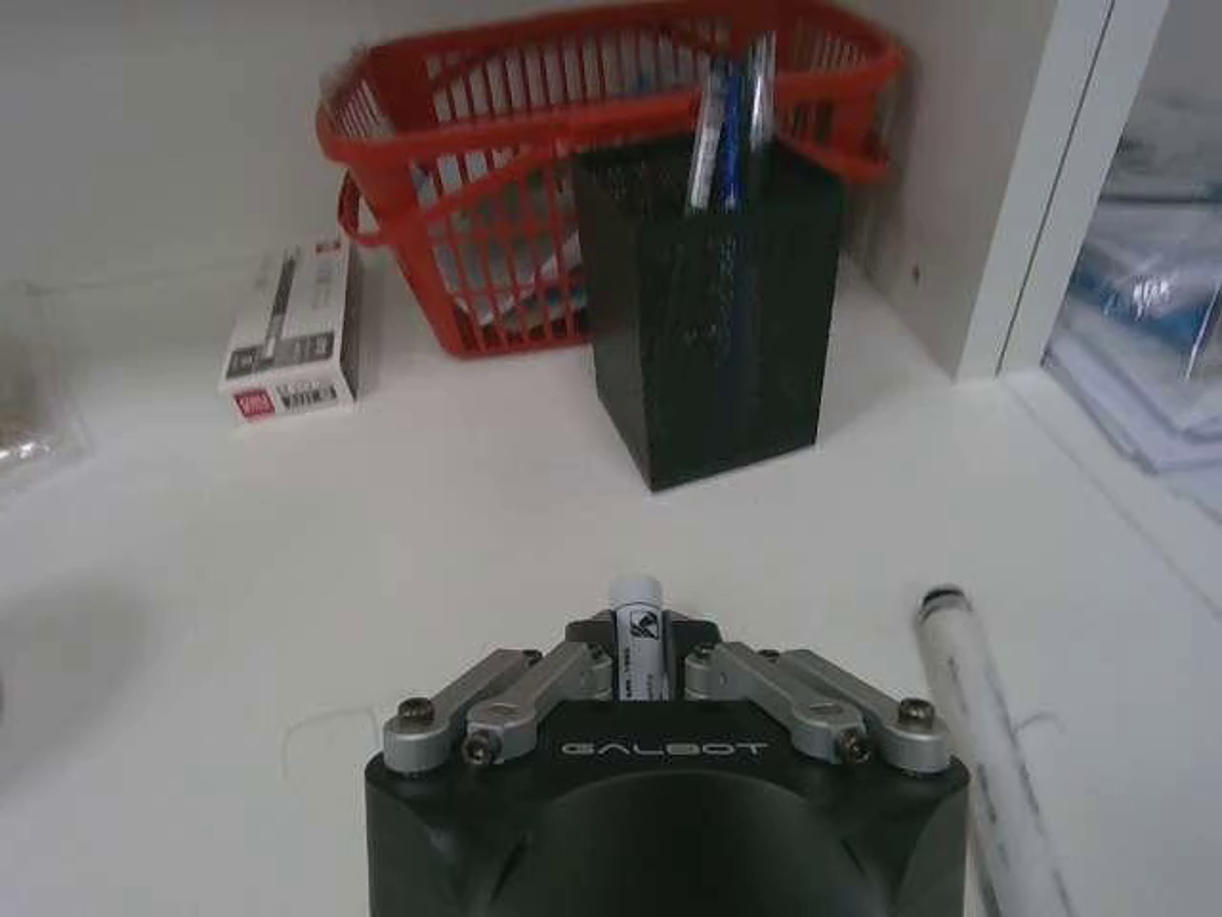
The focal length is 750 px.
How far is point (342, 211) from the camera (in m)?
0.335
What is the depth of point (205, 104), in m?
0.423
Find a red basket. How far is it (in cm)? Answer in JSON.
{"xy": [501, 191], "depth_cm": 29.7}
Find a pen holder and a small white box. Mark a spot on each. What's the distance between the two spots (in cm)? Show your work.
Pen holder: pixel (716, 325), depth ≈ 24.9 cm
Small white box: pixel (296, 331), depth ≈ 36.7 cm
Difference in the image plane ≈ 18.9 cm
Depth difference = 36.7 − 24.9 = 11.8 cm
Total distance = √(difference in the image plane² + depth difference²) = √(18.9² + 11.8²) = 22.3 cm
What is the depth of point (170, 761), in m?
0.224
